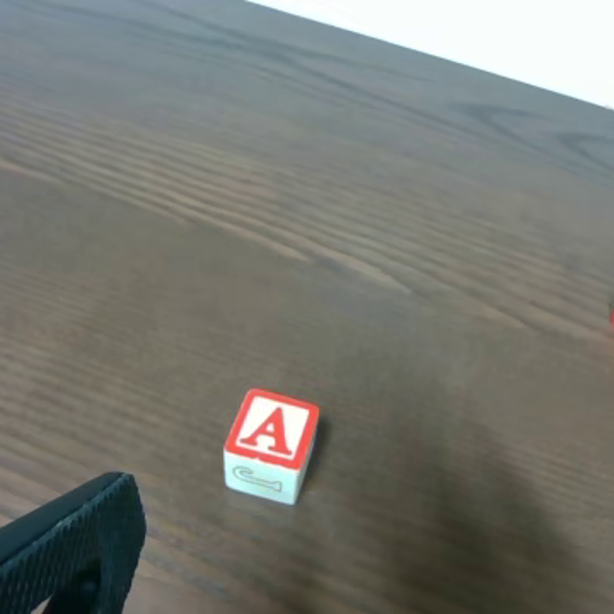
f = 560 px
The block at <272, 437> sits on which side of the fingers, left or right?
I'd say left.

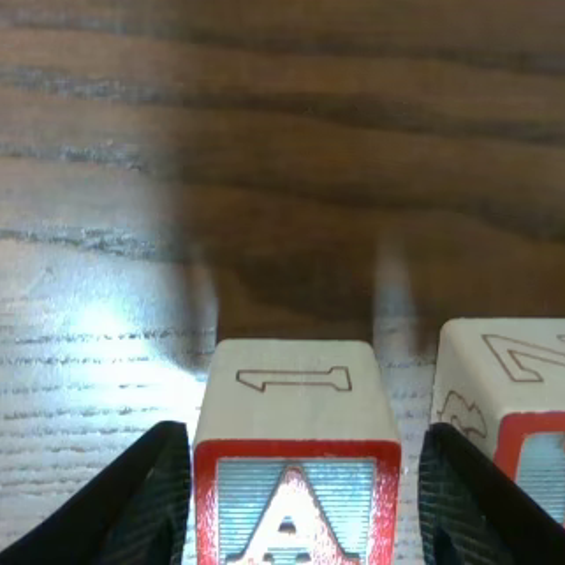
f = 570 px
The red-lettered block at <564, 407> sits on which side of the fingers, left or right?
I'd say right.

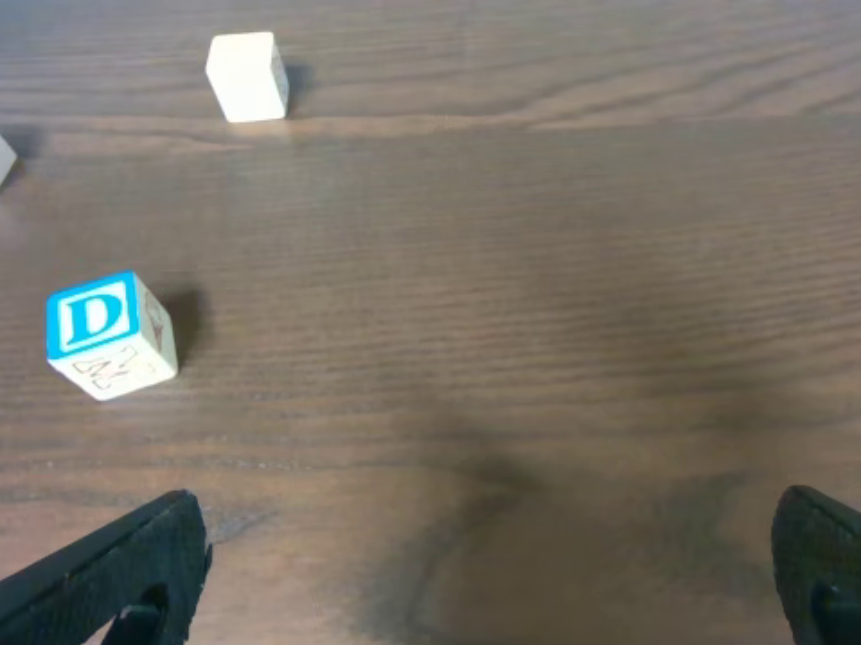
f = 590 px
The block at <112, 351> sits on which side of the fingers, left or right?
I'd say left.

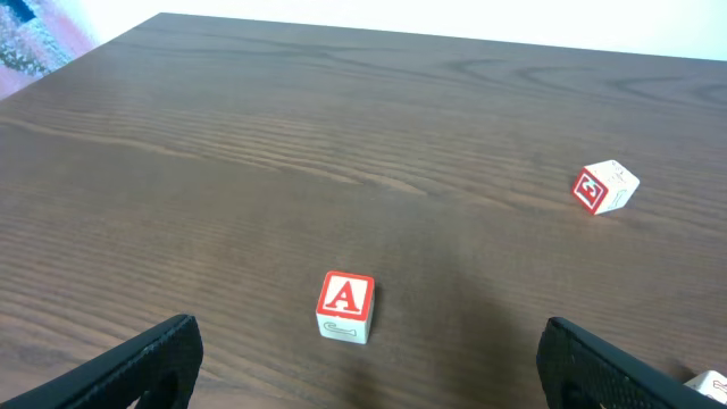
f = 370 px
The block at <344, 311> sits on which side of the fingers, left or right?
I'd say left.

